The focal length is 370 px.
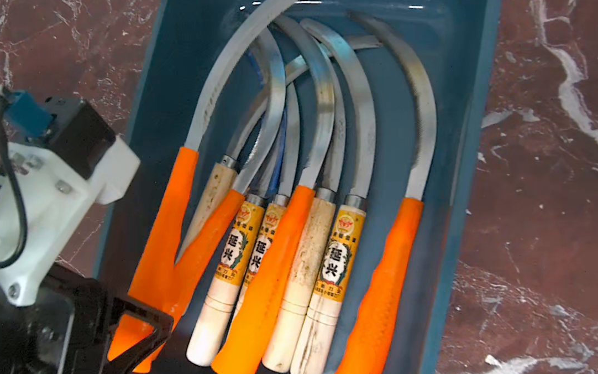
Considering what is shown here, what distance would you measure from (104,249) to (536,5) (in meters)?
0.378

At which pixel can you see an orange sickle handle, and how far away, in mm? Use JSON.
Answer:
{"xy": [168, 219], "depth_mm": 282}

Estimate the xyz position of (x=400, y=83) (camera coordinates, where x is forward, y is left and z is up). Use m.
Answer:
(0.320, -0.084, 0.078)

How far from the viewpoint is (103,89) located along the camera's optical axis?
0.413 meters

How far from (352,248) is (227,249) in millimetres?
102

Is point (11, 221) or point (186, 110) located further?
point (186, 110)

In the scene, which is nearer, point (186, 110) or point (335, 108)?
point (335, 108)

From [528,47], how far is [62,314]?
1.144ft

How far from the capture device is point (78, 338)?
0.514 ft

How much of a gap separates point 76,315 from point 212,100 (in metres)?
0.197

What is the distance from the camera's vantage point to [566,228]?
0.266 metres

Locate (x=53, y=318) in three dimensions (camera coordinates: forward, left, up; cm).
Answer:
(15.8, 10.8, -5.4)

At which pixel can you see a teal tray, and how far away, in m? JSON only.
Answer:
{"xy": [484, 70], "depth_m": 0.232}

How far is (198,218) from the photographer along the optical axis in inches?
12.61

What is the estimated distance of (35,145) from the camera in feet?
0.571

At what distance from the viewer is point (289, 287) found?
0.928 ft

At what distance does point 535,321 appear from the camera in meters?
0.257

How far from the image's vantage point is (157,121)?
0.317 metres
